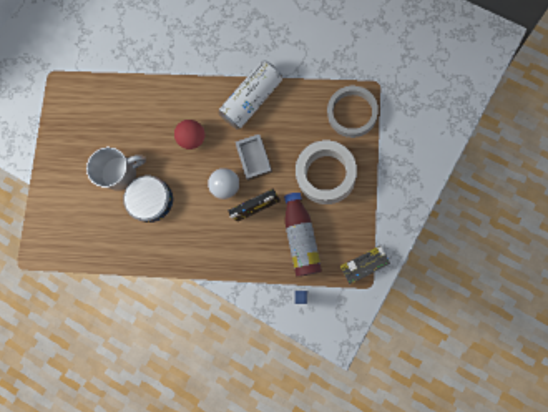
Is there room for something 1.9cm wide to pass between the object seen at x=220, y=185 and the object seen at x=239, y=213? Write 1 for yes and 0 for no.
1

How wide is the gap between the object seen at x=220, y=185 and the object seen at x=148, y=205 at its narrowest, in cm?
7.5

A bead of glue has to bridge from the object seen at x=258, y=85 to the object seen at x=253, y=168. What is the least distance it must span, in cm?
2.1

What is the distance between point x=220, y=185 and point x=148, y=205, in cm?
14.1

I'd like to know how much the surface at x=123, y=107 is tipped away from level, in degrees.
0

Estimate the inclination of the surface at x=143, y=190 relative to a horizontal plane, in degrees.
0

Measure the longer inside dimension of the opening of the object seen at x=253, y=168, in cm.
6.2

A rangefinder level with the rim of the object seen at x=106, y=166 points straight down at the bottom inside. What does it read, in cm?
5.3

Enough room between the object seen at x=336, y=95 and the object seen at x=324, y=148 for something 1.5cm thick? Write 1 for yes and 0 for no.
1

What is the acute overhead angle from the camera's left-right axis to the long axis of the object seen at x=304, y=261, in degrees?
78

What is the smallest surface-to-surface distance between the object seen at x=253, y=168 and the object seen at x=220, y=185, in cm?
1.4

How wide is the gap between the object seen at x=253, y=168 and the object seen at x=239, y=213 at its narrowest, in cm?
4.5

